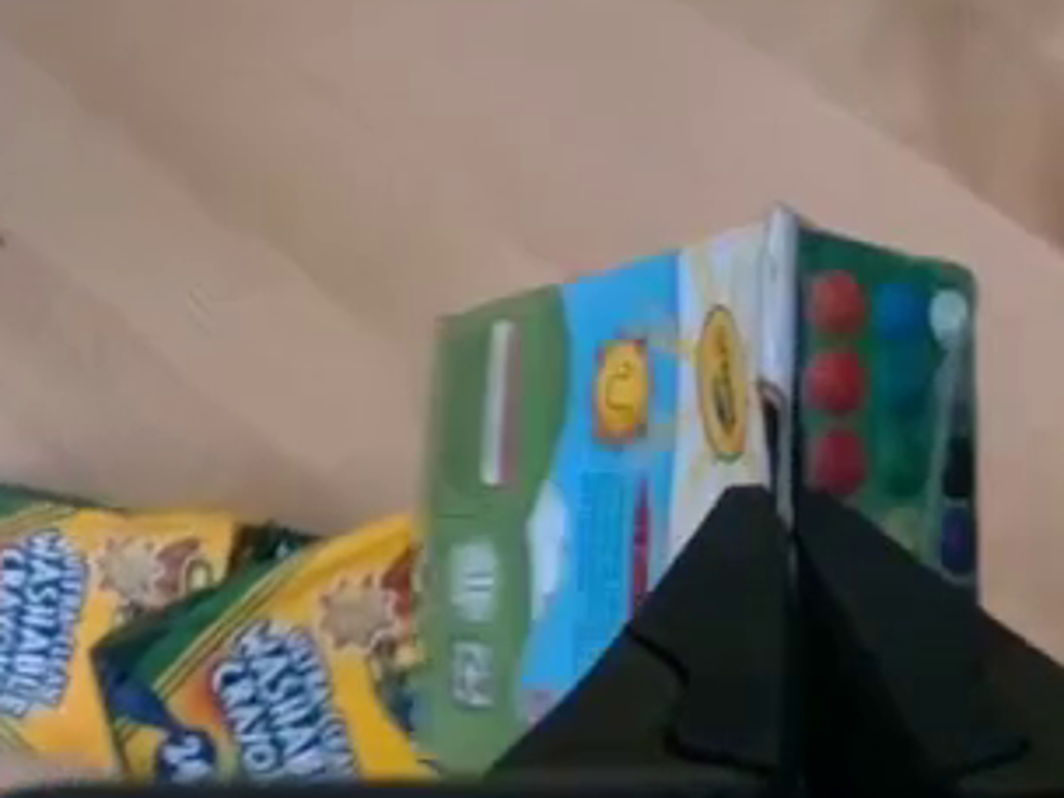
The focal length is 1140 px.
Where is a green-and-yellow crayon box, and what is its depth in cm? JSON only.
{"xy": [40, 568], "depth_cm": 32.4}
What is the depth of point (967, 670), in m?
0.069
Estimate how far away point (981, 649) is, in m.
0.072
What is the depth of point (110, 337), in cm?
36.0
